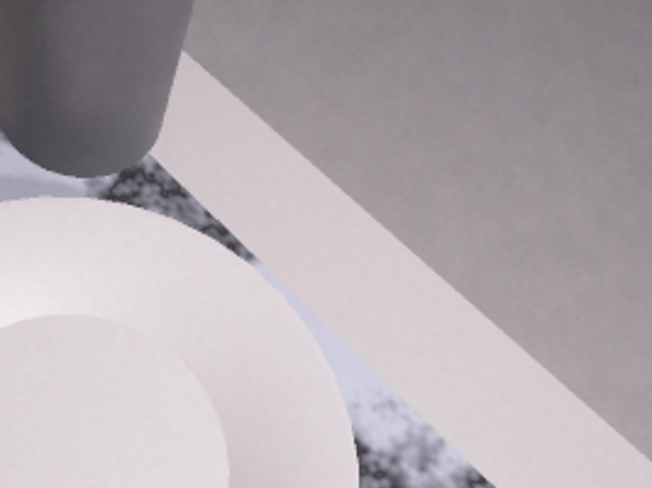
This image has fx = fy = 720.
Point x=147, y=333 and the mug at x=79, y=6: which of them is farther from the lens? Point x=147, y=333.
Find the distance between point x=482, y=52 and the camera. 63.3 inches.
Tell me how far into the scene point x=362, y=57 sits, measured from the camera. 58.7 inches.
Is point x=257, y=64 nearer than 100 inches to the camera or not? Reply YES or NO. YES.
Distance of point x=284, y=442 from the lens? 9.7 inches.
What's the 3D distance the mug at x=79, y=6 to point x=147, y=333? 4.4 inches.
What is the depth value of point x=379, y=413? 11.0 inches.
